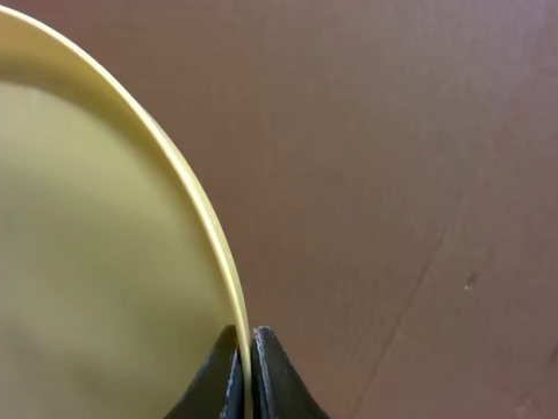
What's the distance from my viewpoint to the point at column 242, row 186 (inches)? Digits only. 17.6
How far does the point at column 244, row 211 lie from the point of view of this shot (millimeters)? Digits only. 453
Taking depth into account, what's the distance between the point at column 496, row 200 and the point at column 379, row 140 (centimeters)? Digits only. 12.4
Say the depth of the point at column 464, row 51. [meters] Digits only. 0.354
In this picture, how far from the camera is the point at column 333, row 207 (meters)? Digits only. 0.423
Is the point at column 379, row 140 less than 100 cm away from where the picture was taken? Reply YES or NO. YES
